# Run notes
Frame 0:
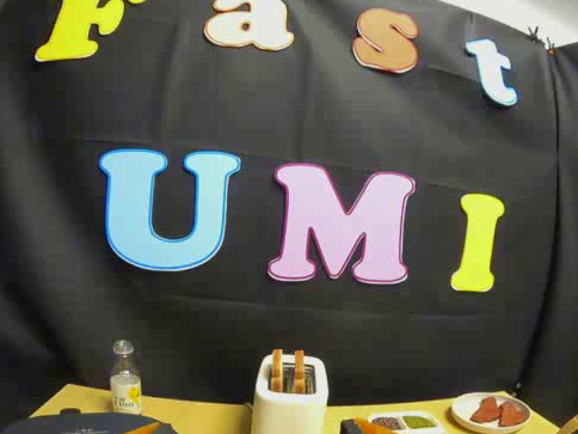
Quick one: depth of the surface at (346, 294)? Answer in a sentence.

The distance between the lens and the surface at (346, 294) is 869mm.

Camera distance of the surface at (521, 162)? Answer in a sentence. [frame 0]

The range from the camera to the surface at (521, 162) is 943mm.

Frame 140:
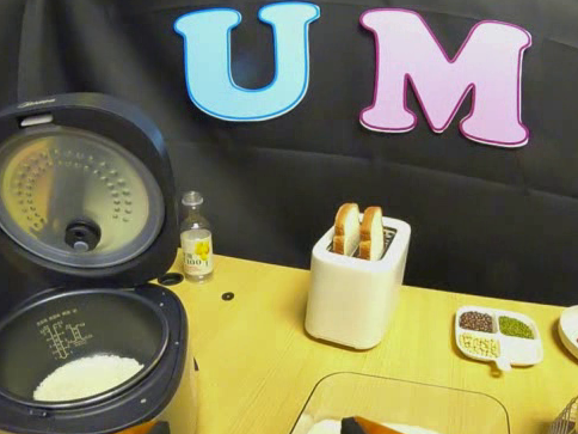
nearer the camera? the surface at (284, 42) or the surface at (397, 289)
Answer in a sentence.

Of the surface at (284, 42) and the surface at (397, 289), the camera is closer to the surface at (397, 289).

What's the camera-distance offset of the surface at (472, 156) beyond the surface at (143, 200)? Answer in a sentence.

Depth-wise, the surface at (472, 156) exceeds the surface at (143, 200) by 316mm.

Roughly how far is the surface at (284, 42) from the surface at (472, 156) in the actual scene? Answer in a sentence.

The straight-line distance between the surface at (284, 42) and the surface at (472, 156) is 461mm.

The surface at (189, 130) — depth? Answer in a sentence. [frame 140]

The surface at (189, 130) has a depth from the camera of 847mm.

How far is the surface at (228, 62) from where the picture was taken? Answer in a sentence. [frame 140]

Judging by eye, the surface at (228, 62) is 778mm from the camera.

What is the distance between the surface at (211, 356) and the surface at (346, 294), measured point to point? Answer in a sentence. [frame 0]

The distance from the surface at (211, 356) to the surface at (346, 294) is 355mm.

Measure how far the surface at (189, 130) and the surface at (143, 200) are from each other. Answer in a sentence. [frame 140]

Going straight from the surface at (189, 130) to the surface at (143, 200) covers 523mm.

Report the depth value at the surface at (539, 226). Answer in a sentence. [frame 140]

The distance between the lens and the surface at (539, 226) is 673mm.

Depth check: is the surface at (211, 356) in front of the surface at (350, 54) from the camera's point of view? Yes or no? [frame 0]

yes

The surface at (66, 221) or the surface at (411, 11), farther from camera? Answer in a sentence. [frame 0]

Of the surface at (66, 221) and the surface at (411, 11), the more distant from the viewpoint is the surface at (411, 11).

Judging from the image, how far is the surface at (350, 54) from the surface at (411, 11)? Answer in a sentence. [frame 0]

A string stretched from the surface at (350, 54) to the surface at (411, 11) would measure 303mm.

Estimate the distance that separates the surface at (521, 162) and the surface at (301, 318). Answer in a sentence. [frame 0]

Measured point to point, the surface at (521, 162) and the surface at (301, 318) are 789mm apart.

